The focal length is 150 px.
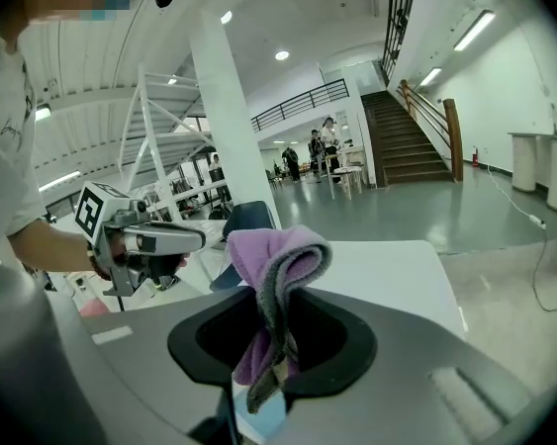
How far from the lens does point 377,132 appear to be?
1.86 meters

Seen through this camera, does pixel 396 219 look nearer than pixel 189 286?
Yes

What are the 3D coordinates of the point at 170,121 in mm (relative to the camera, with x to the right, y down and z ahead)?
(-1179, -1098, 1197)

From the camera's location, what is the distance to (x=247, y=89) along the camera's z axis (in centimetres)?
527.4

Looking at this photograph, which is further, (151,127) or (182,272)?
(182,272)

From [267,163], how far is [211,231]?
5.34m

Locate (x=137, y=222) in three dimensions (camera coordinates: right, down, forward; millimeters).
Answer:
(-193, 2, 157)

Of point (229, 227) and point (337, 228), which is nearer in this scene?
point (229, 227)

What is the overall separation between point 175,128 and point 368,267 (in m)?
2.20

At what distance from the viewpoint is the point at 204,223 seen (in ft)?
5.49

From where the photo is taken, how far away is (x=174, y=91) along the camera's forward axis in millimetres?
781

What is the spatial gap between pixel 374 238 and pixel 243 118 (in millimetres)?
1453

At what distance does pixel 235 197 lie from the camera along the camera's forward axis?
1113mm

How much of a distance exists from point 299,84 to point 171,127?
632.9 cm

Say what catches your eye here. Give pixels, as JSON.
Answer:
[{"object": "cloth", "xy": [274, 280]}]

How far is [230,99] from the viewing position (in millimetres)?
869

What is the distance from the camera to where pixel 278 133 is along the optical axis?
592.5cm

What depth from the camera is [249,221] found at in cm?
101.4
